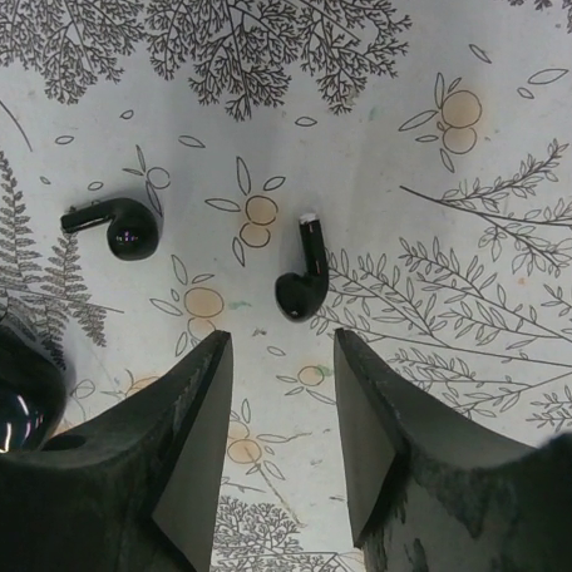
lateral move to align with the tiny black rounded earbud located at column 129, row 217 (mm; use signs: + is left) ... 44
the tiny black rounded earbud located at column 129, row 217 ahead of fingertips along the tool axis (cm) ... 3.1
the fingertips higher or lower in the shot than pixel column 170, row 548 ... higher
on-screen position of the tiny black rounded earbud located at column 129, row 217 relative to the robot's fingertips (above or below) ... above
